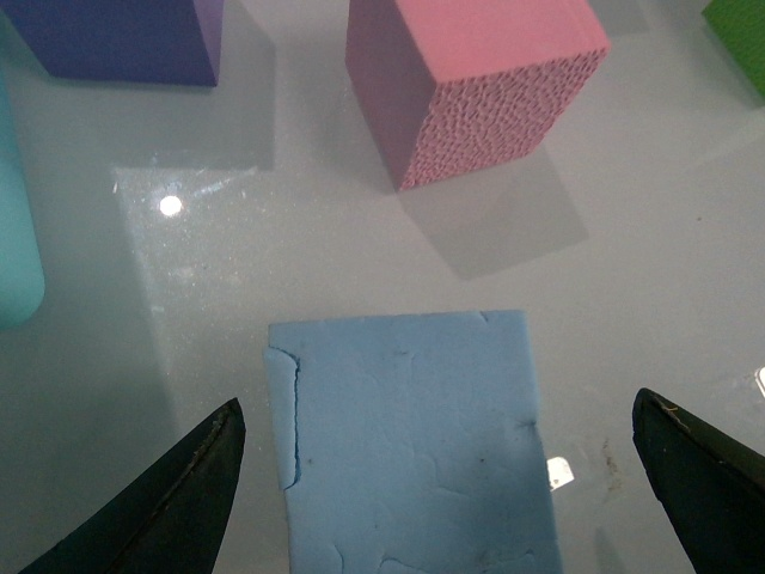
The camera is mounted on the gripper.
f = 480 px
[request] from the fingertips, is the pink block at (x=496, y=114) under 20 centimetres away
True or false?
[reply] True
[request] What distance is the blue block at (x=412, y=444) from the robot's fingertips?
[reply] Approximately 1.1 centimetres
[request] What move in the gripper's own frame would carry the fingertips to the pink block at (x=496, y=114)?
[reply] Right 2.8 centimetres, up 4.3 centimetres, forward 8.3 centimetres
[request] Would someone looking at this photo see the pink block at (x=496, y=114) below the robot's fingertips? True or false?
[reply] False
